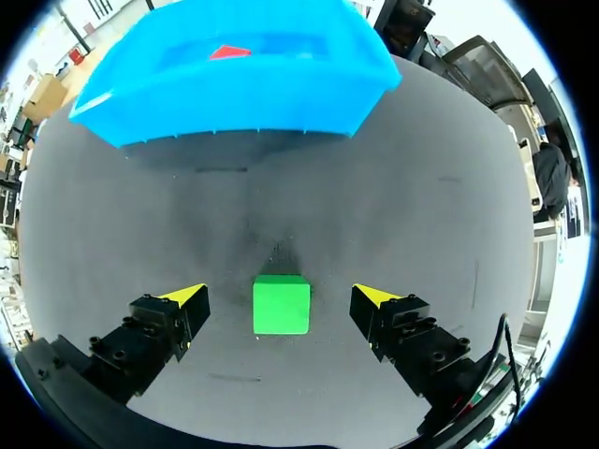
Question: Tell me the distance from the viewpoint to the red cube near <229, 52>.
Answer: ~10.7 cm

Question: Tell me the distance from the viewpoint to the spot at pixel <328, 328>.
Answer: ~11.8 cm

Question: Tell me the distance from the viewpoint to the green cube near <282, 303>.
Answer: ~9.2 cm

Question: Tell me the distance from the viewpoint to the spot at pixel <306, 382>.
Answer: ~11.1 cm

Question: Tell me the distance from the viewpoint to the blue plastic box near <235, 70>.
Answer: ~7.2 cm

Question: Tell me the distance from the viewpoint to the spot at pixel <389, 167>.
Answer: ~13.7 cm

